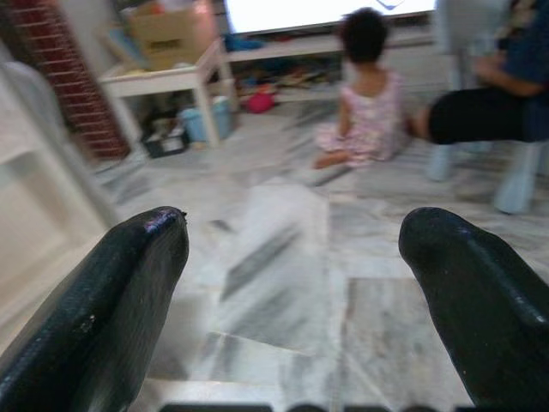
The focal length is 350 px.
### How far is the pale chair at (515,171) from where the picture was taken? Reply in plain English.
The pale chair at (515,171) has a depth from the camera of 1.03 m.

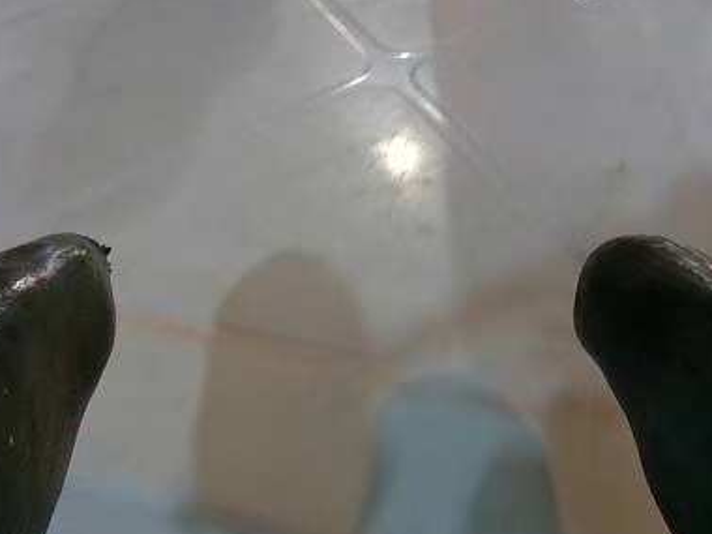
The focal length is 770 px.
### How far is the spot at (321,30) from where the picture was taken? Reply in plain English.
The spot at (321,30) has a depth from the camera of 0.22 m.

